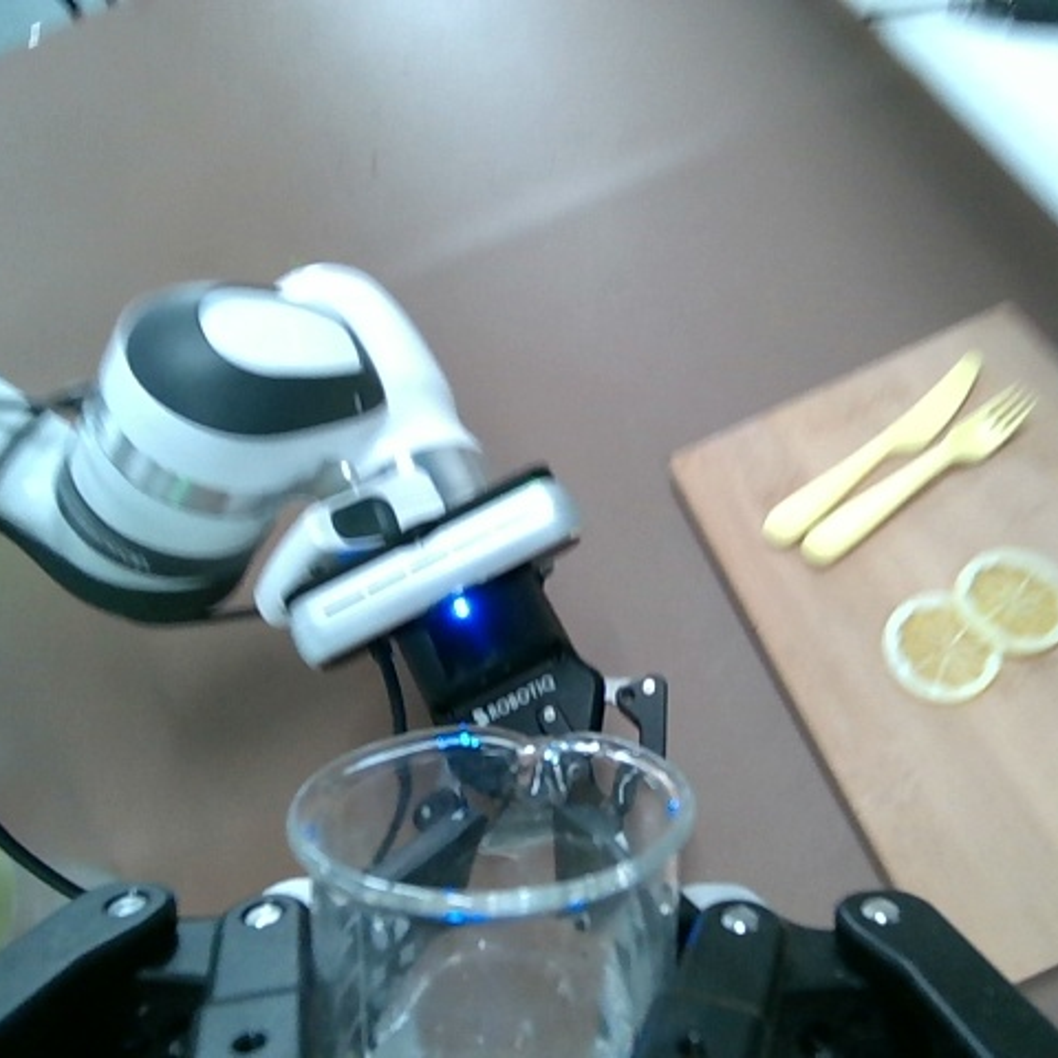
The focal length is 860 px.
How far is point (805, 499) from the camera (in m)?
0.501
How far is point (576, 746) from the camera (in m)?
0.171
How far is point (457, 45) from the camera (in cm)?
88.0
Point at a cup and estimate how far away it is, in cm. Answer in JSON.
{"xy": [488, 865], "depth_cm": 15.6}
